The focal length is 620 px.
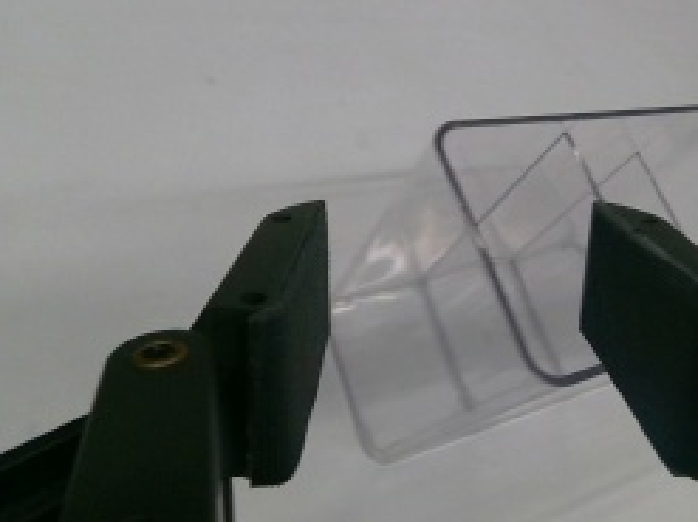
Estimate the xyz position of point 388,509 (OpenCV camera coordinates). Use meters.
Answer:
(0.013, 0.078, 0.195)

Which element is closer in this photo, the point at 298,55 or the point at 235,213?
the point at 235,213

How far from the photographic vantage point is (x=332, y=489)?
0.193 metres

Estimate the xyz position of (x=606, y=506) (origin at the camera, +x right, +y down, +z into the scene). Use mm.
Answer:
(94, 89, 215)

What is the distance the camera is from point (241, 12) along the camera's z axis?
0.874ft

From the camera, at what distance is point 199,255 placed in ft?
0.702

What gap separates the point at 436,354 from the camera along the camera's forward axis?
0.727 feet

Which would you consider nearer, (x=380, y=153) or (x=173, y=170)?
(x=173, y=170)

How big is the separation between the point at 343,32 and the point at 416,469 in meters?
0.191

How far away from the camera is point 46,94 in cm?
22.4

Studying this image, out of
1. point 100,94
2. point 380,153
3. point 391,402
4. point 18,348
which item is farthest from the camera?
point 380,153

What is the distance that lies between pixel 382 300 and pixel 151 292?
0.078 meters

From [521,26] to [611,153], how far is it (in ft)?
0.568

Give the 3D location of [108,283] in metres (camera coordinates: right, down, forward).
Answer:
(-0.075, 0.007, 0.202)

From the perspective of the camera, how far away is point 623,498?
21.8cm

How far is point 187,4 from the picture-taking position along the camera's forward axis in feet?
0.852

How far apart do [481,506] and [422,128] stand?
15.5 centimetres

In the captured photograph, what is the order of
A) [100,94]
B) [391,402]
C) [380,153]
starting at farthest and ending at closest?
[380,153] > [100,94] > [391,402]

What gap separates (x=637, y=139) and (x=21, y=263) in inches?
7.44

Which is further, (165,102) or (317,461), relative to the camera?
(165,102)

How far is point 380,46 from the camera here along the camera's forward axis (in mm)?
281

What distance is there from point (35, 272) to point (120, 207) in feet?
0.108

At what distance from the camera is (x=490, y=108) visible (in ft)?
0.935
